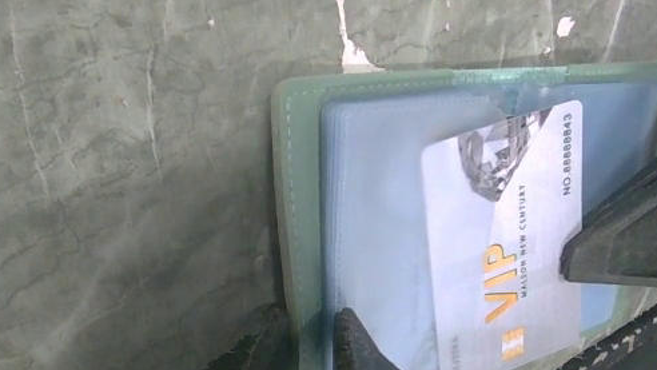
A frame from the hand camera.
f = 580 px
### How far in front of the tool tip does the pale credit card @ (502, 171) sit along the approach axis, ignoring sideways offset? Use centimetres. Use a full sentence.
In the pointing direction, the distance still to close between the jaws and the pale credit card @ (502, 171) is 4.2 centimeters.

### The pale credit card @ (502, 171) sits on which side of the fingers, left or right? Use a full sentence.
Relative to the gripper, the pale credit card @ (502, 171) is on the right.

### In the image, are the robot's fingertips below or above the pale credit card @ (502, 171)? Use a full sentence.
In the image, the robot's fingertips are below the pale credit card @ (502, 171).

